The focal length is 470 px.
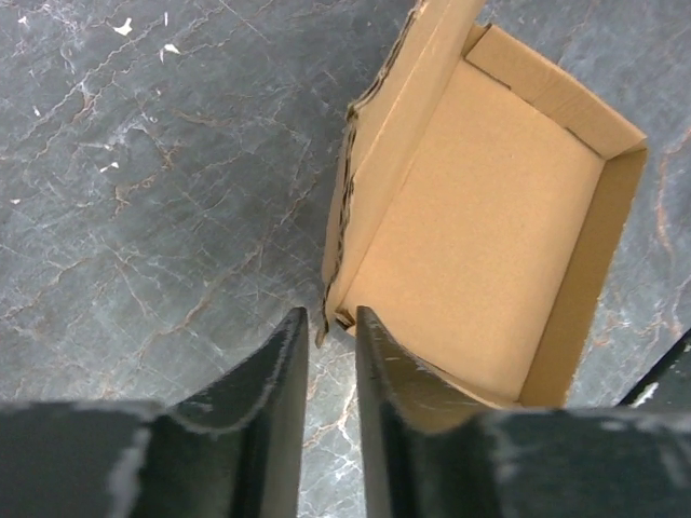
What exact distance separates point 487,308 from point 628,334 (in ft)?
0.39

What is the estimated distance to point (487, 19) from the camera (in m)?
0.33

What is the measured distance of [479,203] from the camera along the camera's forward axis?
0.30 metres

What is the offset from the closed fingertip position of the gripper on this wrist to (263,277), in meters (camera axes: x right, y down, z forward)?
(-0.039, -0.009, 0.100)

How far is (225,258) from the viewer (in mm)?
244

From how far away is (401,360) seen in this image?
99 mm

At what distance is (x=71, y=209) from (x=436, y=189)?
0.656 ft

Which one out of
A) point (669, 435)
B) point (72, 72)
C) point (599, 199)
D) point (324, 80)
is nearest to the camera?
point (669, 435)

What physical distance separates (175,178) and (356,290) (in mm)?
114

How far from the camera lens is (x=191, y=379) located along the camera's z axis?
0.23 metres

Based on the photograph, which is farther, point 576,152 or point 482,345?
point 576,152

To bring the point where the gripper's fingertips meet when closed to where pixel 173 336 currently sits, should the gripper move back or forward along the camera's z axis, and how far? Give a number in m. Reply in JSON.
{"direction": "forward", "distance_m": 0.081}

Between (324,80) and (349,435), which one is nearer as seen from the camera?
(349,435)

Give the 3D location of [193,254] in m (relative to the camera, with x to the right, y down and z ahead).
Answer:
(-0.078, -0.003, 0.239)

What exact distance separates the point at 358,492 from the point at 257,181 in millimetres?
177

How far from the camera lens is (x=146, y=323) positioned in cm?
22.7

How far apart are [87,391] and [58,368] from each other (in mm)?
17

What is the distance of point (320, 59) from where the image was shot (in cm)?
27.8

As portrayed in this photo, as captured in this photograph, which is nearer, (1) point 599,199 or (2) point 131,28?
(2) point 131,28

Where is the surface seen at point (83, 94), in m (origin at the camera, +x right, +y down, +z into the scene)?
(-0.133, -0.083, 0.232)

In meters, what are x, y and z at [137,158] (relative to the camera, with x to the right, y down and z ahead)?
(-0.107, -0.052, 0.236)

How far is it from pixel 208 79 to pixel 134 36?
0.04 meters

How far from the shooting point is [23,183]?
217 mm

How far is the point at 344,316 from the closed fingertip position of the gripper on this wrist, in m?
0.11

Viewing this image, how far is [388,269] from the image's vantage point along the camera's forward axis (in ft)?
0.89

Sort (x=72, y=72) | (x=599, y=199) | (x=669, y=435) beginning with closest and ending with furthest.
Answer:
1. (x=669, y=435)
2. (x=72, y=72)
3. (x=599, y=199)

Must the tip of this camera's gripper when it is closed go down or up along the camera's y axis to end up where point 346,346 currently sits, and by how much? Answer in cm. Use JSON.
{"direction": "down", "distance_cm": 3.0}
